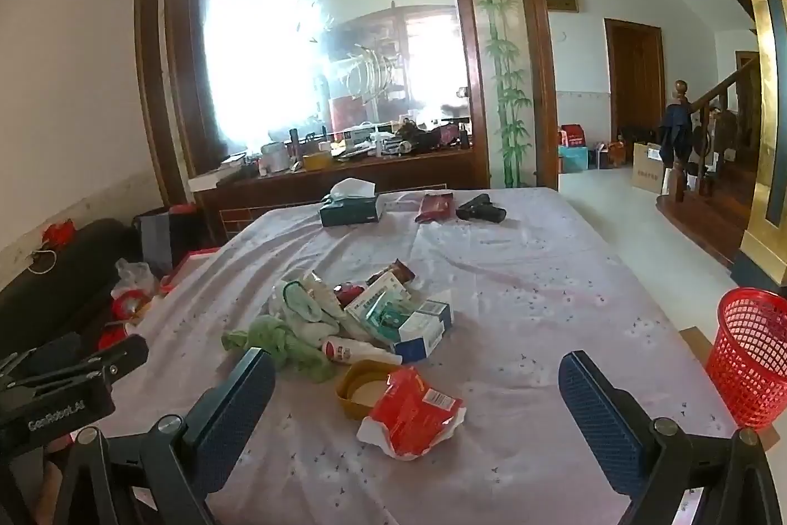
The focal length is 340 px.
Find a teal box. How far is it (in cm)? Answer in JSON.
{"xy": [573, 157], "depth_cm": 379.7}
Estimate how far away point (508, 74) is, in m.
1.100
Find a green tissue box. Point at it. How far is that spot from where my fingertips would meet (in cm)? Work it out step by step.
Where the fingertips would meet: at (419, 347), depth ~ 12.9 cm
Green tissue box: at (353, 210), depth ~ 81.8 cm
Ahead = object depth - fingertip depth = 81.8 - 12.9 = 68.9 cm
Right of the fingertips ~ -15.2 cm
Down from the fingertips ~ -13.8 cm
Total distance = sqrt(ahead**2 + right**2 + down**2) = sqrt(68.9**2 + (-15.2)**2 + (-13.8)**2) = 71.9 cm
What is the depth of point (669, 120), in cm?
214.9
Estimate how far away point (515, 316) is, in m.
0.438
